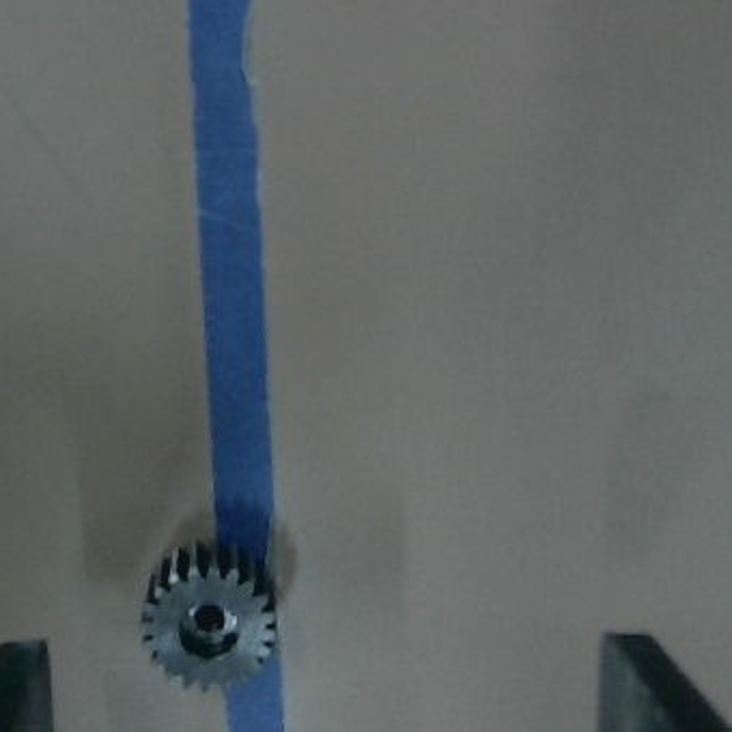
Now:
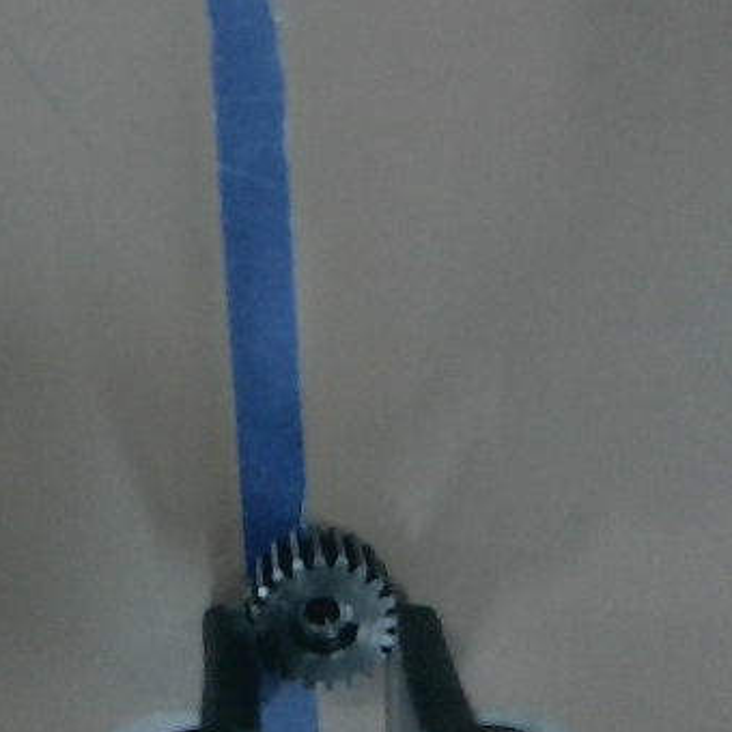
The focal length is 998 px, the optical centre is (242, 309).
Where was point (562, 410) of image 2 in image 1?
[503, 431]
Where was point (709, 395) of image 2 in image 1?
[633, 419]
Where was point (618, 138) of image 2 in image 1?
[551, 191]
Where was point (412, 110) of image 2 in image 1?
[370, 165]
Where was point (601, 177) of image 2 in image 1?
[536, 225]
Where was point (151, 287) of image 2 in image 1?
[137, 318]
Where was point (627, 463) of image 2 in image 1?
[561, 480]
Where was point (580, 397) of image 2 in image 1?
[519, 420]
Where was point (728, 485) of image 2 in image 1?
[651, 500]
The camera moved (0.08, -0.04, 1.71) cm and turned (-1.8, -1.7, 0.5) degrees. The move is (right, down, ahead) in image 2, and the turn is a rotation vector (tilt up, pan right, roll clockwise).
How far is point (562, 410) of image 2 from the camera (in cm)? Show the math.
In image 1: (503, 431)
Lens distortion: small
Without the rotation = (503, 431) rotated by (1.8, 1.7, -0.5) degrees = (535, 398)
Parallax in x = 535 - 562 = -27 px
Pixels from centre = 535 - 242 = 293 px
Depth = (focal length * move right - pixels from centre * move ahead) / parallax = (998 * 0.08 - 293 * 1.71) / (-27) = (79.84 - 501.03) / (-27) = -421.19 / (-27) = 15.6 cm
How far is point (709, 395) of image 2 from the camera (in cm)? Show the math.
In image 1: (633, 419)
Lens distortion: small
Without the rotation = (633, 419) rotated by (1.8, 1.7, -0.5) degrees = (667, 385)
Parallax in x = 667 - 709 = -42 px
Pixels from centre = 667 - 242 = 425 px
Depth = (focal length * move right - pixels from centre * move ahead) / parallax = (998 * 0.08 - 425 * 1.71) / (-42) = (79.84 - 726.75) / (-42) = -646.91 / (-42) = 15.4 cm
